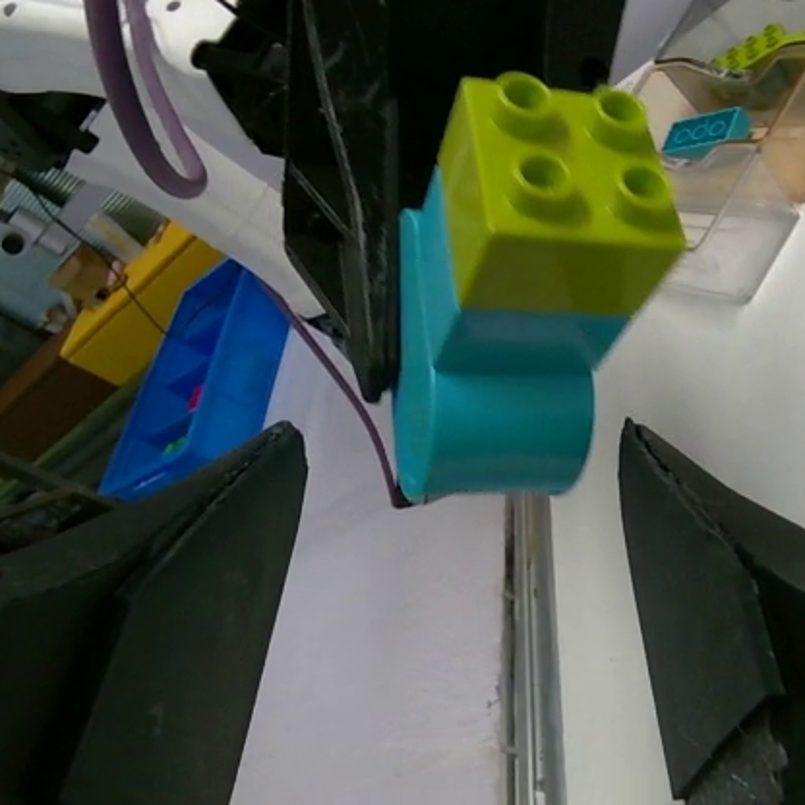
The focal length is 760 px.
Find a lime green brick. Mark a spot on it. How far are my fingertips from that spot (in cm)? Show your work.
Where the fingertips would meet: at (461, 436), depth ≈ 14.9 cm
Lime green brick: at (560, 200), depth ≈ 10.6 cm
Forward = object depth - fingertip depth = 10.6 - 14.9 = -4.3 cm
Right of the fingertips ≈ 1.6 cm
Down from the fingertips ≈ -3.8 cm
Straight-line distance = sqrt(forward^2 + right^2 + down^2) = sqrt((-4.3)^2 + 1.6^2 + (-3.8)^2) = 6.0 cm
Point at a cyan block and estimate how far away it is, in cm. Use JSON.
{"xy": [478, 339], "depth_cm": 12.5}
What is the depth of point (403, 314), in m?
0.16
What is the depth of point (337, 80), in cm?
16.8
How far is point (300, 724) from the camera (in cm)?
57.6
